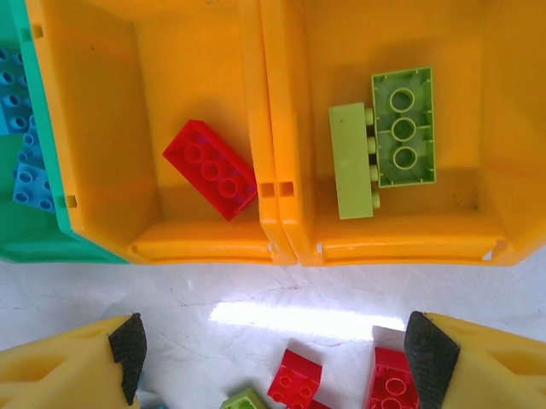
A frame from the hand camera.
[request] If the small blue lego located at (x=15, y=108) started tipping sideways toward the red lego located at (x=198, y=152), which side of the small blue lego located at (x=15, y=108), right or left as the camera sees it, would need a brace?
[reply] right
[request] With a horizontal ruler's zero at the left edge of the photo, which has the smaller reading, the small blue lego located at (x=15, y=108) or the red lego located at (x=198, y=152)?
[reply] the small blue lego
